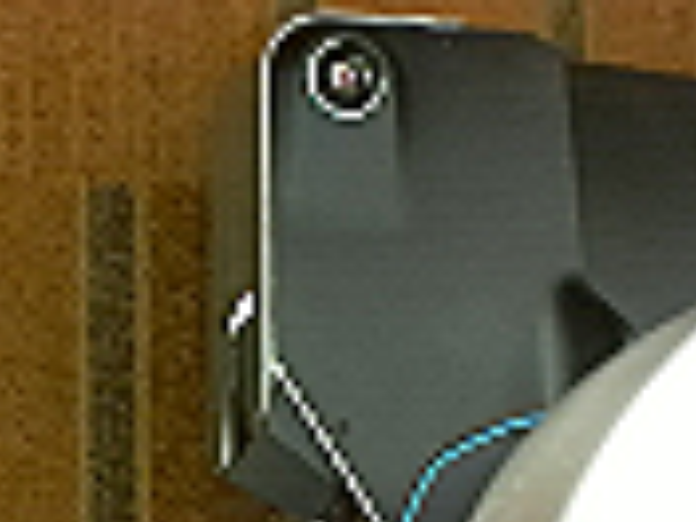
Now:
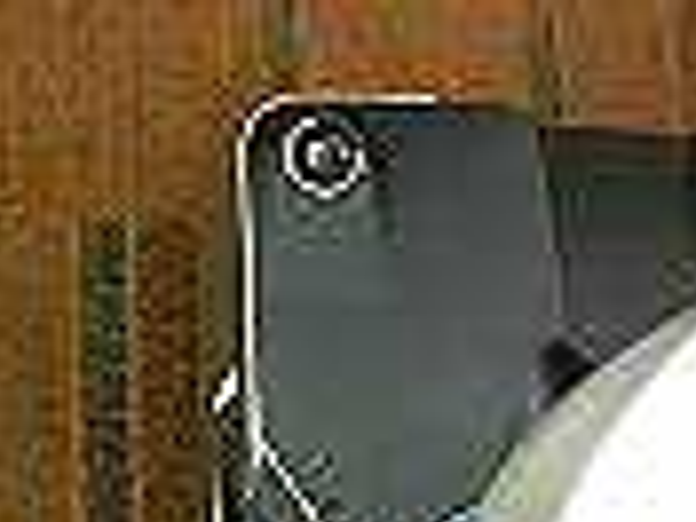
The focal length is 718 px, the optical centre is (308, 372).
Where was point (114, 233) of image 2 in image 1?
[124, 200]
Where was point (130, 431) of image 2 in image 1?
[138, 399]
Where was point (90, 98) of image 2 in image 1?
[102, 57]
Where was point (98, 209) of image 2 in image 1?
[109, 174]
